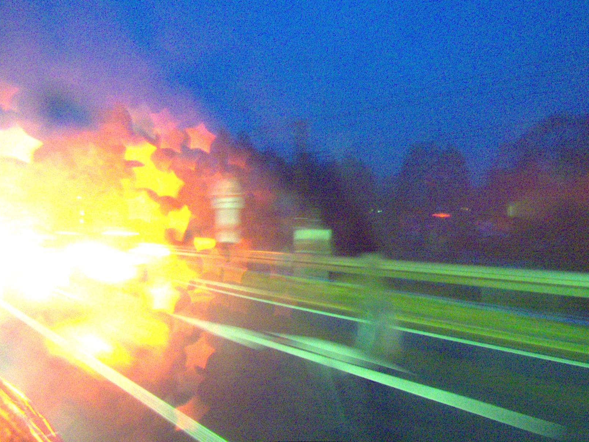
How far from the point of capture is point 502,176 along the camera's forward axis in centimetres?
4077

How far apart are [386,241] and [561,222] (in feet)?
81.3

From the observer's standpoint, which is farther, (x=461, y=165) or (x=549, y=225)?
(x=549, y=225)

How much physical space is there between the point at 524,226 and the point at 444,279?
38658mm

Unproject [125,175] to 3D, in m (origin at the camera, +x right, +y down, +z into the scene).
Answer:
(-22.21, -5.84, 49.72)

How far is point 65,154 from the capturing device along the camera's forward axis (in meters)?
68.2

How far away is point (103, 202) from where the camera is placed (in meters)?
51.9

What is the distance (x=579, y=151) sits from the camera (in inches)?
1408

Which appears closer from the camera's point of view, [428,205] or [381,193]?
[428,205]

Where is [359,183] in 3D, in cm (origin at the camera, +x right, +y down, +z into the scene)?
(445, -248, 2457)

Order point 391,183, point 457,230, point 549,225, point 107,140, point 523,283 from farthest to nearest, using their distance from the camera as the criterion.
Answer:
1. point 107,140
2. point 549,225
3. point 391,183
4. point 457,230
5. point 523,283

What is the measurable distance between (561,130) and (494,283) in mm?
45702

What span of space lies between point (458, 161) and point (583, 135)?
1317 inches

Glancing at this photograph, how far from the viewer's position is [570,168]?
122ft

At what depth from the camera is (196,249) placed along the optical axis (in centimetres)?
1089

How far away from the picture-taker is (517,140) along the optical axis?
4072 centimetres

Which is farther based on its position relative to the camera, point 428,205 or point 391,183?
point 391,183

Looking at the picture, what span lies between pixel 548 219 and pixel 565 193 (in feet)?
21.5

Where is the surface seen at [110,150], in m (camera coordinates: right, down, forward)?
(-28.93, -10.74, 59.44)

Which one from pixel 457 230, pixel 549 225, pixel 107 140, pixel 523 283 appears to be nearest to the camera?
pixel 523 283

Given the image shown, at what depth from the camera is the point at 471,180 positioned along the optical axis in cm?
1861

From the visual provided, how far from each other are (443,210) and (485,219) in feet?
8.50

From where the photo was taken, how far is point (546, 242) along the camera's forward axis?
119 feet
